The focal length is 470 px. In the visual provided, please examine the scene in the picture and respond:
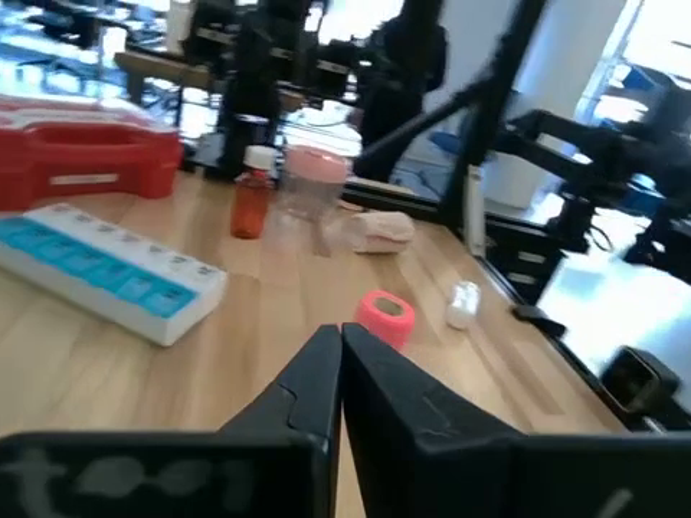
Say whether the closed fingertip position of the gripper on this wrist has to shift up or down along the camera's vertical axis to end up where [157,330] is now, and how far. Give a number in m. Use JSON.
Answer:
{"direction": "down", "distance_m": 0.031}

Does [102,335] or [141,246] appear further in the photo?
[141,246]

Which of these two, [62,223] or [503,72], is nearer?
[62,223]

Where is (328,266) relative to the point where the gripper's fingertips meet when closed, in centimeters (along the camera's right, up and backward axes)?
(-2.0, 1.1, -43.3)

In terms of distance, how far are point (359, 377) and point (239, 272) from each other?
0.40 meters

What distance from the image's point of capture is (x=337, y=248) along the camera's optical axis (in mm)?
598

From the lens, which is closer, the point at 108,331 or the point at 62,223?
the point at 108,331

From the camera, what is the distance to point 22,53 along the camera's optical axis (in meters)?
3.92

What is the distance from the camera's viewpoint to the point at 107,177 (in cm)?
52.6

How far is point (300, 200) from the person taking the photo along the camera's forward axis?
2.111 ft

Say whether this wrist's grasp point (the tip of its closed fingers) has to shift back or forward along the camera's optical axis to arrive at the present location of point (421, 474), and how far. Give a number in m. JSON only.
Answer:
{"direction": "back", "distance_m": 0.051}

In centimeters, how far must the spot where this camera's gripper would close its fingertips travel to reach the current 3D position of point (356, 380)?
2.3

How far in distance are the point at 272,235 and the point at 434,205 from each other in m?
0.37

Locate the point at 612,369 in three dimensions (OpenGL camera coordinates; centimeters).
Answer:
(24.2, -10.1, -44.4)

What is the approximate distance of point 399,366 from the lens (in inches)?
3.23

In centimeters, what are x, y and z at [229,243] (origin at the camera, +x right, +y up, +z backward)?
(-13.2, 1.7, -51.9)

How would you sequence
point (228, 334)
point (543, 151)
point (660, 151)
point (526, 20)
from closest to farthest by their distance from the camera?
1. point (228, 334)
2. point (526, 20)
3. point (660, 151)
4. point (543, 151)

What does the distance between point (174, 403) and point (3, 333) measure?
0.13 meters

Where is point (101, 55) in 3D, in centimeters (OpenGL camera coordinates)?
(-217.7, 181.9, -395.8)

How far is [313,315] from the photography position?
436mm

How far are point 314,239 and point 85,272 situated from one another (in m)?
0.31

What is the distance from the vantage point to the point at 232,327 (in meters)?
0.38

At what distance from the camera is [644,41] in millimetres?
4072

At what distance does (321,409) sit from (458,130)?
0.75 m

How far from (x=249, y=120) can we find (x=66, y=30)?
431.6 cm

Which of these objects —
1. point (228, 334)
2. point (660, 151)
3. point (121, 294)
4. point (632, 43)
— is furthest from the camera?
point (632, 43)

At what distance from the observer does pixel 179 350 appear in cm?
33.9
